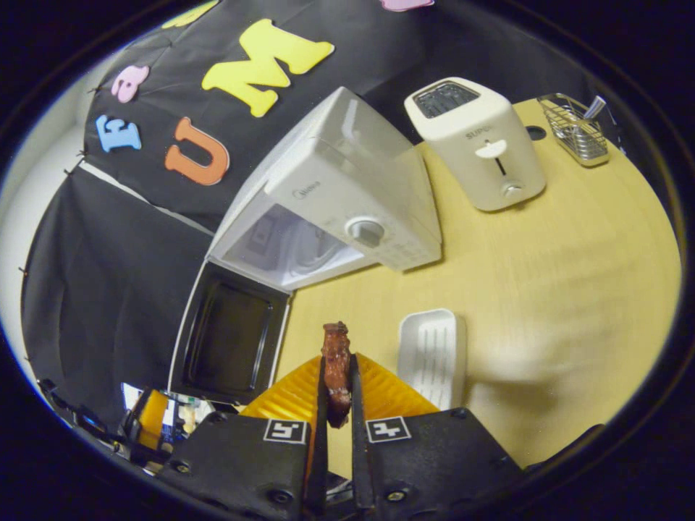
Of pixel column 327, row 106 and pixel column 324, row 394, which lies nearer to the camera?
Pixel column 324, row 394
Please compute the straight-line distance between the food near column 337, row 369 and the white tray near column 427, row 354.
19.2 centimetres
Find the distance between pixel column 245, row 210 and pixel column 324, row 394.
27.8 centimetres
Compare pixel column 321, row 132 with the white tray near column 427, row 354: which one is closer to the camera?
Pixel column 321, row 132
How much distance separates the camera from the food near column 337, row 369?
10.9 centimetres
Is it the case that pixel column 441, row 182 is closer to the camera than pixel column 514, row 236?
No
